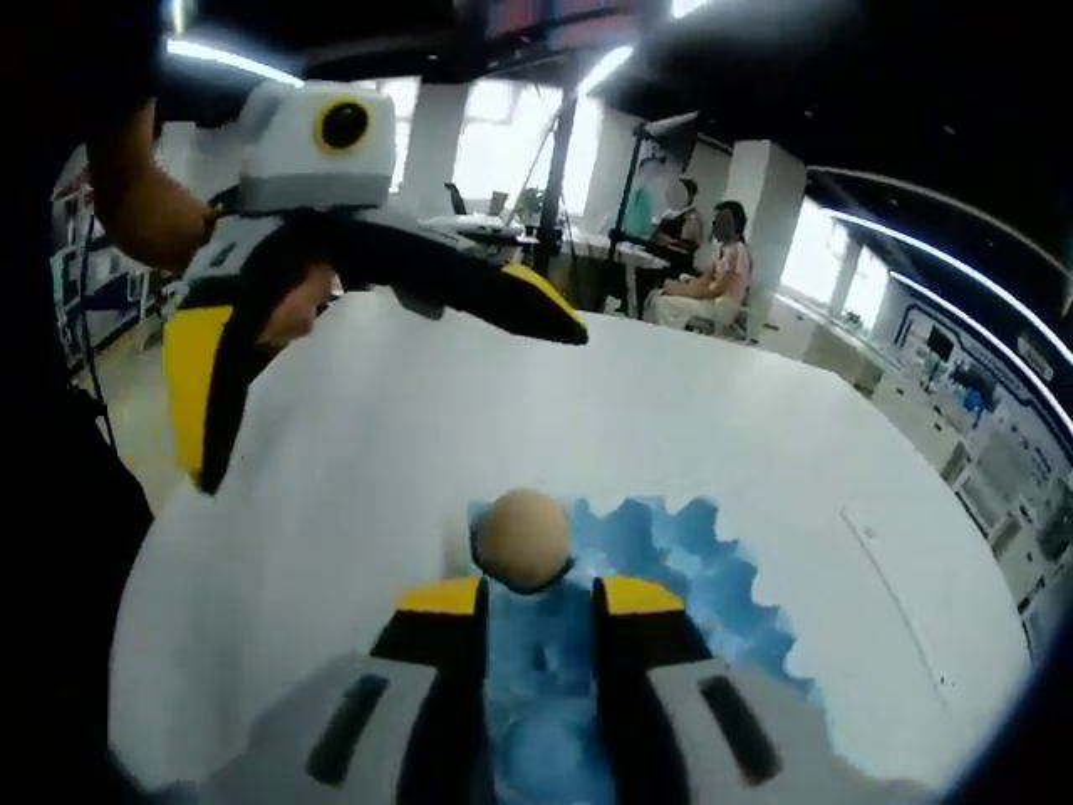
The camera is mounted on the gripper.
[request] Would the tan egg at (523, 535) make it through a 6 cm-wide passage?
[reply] yes
